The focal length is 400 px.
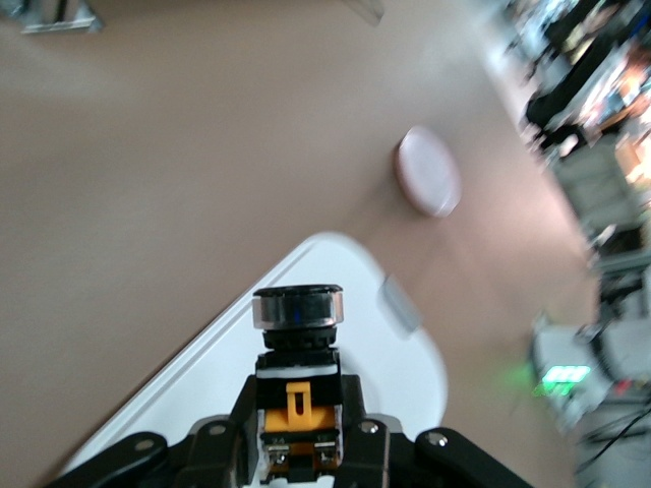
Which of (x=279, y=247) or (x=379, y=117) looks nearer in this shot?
(x=279, y=247)

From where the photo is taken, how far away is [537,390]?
87.8 cm

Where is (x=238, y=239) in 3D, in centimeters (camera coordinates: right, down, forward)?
(-11.5, -1.1, 50.2)

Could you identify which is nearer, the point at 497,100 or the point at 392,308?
the point at 392,308

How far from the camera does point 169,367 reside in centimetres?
27.6

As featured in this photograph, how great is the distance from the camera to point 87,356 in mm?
364

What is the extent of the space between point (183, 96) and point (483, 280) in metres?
0.694

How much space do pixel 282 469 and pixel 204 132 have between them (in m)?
0.472

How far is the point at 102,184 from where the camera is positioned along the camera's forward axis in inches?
16.38

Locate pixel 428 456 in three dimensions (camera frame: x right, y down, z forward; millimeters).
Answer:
(26, 55, 103)

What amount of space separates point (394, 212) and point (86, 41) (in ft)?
1.697

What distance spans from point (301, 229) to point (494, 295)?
1.742ft

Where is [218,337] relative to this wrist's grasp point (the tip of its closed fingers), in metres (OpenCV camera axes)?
(-0.073, 0.004, 0.132)

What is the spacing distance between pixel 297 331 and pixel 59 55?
1.537 feet

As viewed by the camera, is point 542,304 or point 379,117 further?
point 542,304

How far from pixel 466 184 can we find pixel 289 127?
0.517 metres

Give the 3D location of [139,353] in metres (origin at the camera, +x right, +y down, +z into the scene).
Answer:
(-0.189, 0.105, 0.392)

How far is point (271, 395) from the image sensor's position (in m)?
0.135

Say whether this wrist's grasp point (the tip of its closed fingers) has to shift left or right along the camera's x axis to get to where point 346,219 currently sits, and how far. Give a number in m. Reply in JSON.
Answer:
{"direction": "right", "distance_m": 0.039}

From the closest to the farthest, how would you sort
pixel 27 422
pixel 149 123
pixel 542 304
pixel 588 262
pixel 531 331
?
pixel 27 422
pixel 149 123
pixel 531 331
pixel 542 304
pixel 588 262

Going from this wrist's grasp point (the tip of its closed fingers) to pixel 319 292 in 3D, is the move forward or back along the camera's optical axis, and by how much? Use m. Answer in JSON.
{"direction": "back", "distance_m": 0.020}

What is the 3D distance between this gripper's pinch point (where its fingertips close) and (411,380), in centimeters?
26.3

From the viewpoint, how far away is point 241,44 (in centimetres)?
60.8

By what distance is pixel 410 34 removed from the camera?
1.007 metres

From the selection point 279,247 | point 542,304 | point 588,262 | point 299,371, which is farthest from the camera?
point 588,262

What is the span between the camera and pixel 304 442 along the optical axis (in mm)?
127

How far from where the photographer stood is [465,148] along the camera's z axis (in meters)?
1.008
